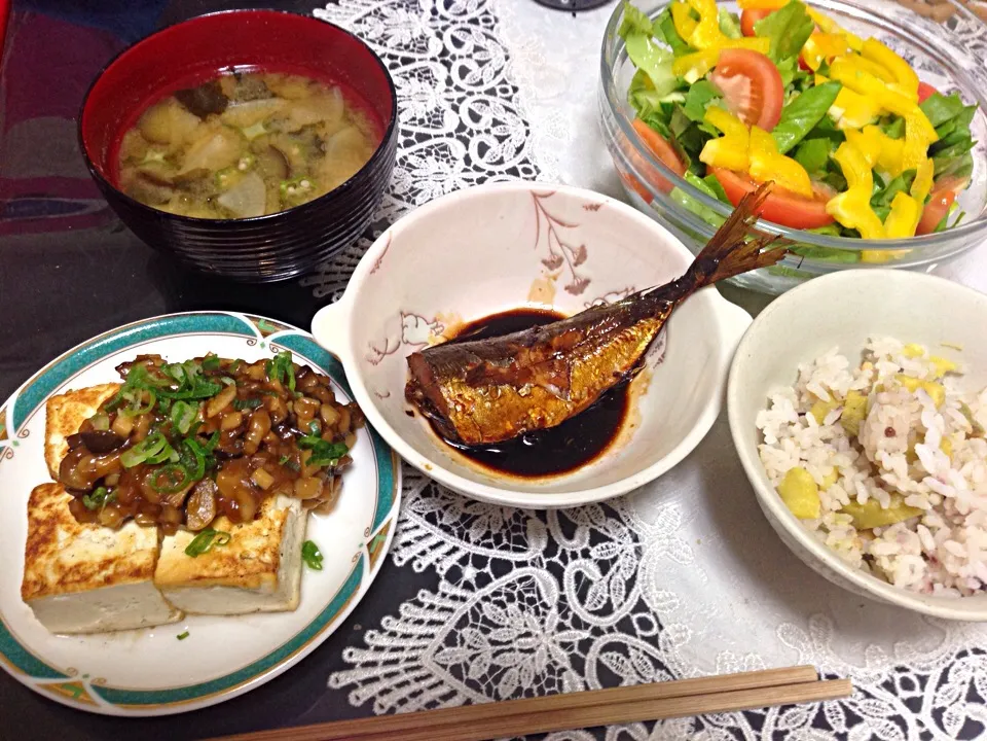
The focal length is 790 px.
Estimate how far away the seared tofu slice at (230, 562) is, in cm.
25.7
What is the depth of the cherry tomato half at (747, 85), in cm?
34.7
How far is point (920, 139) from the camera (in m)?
0.338
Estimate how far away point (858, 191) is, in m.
0.314
